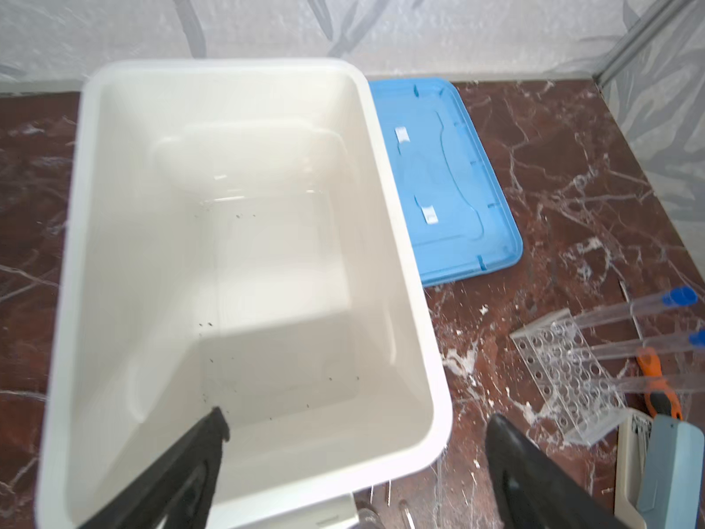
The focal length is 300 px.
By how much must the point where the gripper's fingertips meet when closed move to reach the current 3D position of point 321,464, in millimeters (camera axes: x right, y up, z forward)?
(-19, -70, 98)

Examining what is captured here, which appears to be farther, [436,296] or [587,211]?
[587,211]

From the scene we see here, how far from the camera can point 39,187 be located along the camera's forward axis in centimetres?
37.7

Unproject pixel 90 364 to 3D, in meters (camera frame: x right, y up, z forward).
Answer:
(-0.165, -0.059, 0.187)

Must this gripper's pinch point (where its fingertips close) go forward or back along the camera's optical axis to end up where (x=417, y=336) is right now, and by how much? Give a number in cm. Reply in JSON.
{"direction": "forward", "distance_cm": 11.9}

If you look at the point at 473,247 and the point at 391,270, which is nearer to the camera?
the point at 391,270

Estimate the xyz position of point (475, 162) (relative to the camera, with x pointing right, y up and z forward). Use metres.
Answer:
(0.203, 0.157, 0.489)

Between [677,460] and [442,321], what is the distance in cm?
27.8

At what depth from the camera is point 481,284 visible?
0.427m

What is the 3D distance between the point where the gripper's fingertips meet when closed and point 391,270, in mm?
163

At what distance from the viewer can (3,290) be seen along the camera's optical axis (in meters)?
0.335

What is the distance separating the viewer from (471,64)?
578mm

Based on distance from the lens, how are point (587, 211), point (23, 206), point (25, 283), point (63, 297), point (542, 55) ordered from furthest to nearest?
point (542, 55) → point (587, 211) → point (23, 206) → point (25, 283) → point (63, 297)

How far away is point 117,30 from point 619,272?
2.675ft

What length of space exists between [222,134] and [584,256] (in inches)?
21.30

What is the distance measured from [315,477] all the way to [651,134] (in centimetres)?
83.2

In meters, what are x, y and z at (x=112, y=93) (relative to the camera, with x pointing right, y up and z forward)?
(-0.199, 0.133, 0.246)

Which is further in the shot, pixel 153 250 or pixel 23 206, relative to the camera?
pixel 23 206

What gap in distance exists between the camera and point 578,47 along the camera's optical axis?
0.594 metres

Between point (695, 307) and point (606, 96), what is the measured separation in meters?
0.454

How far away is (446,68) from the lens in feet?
1.876

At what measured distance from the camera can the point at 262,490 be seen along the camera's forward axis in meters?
0.170

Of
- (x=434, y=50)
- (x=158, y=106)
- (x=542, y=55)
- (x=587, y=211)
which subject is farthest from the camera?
(x=542, y=55)

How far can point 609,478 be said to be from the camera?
1.201ft

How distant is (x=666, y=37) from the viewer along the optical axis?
55.2 centimetres

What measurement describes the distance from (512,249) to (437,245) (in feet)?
0.384

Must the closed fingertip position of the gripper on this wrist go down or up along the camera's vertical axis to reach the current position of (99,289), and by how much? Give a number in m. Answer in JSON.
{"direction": "up", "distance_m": 0.034}
